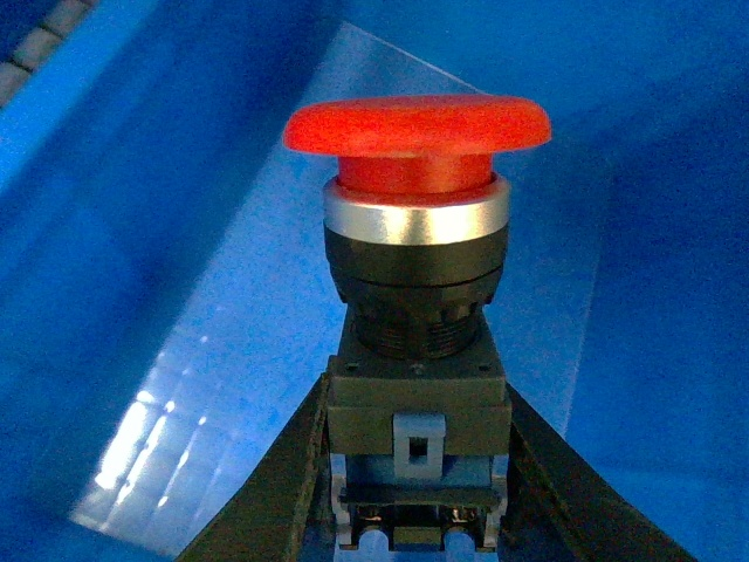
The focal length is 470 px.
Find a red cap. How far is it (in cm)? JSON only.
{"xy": [414, 145], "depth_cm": 6.3}
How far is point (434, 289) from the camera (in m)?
0.073
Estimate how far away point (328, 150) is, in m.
0.067
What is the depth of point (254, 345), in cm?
28.4
